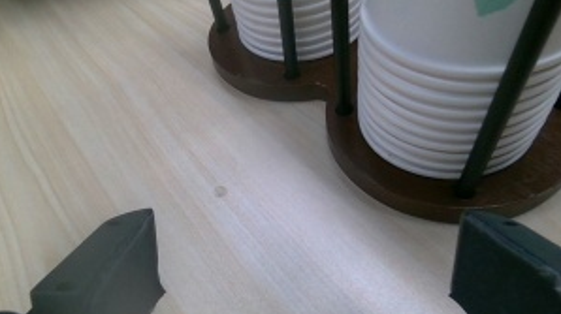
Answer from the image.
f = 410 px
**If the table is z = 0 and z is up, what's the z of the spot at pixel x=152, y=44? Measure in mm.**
Its height is 0 mm.

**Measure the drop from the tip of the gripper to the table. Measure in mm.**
I'd estimate 52 mm.

